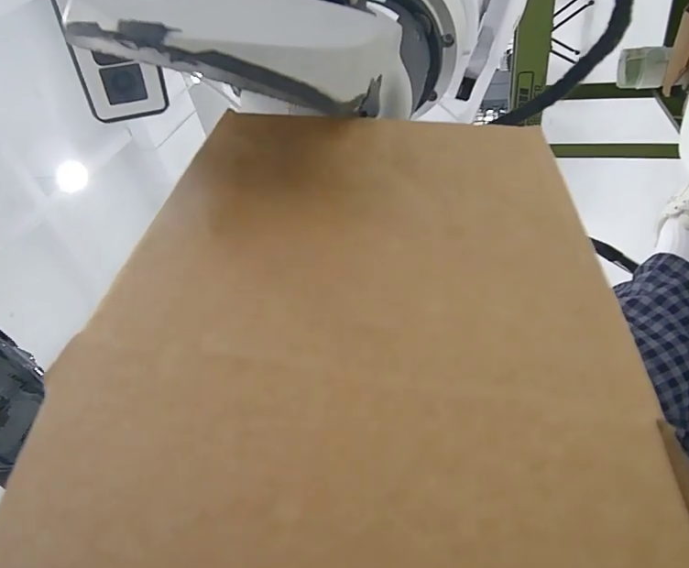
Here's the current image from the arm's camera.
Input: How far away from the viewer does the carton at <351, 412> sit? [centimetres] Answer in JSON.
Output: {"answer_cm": 6.5}
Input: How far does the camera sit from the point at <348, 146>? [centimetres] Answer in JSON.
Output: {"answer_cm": 10.1}
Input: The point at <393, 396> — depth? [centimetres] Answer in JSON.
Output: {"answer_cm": 6.6}
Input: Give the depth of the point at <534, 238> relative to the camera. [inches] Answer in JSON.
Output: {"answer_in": 3.4}
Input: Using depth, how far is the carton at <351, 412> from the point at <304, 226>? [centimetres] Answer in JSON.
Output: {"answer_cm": 3.8}
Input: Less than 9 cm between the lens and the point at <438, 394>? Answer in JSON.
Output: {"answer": true}
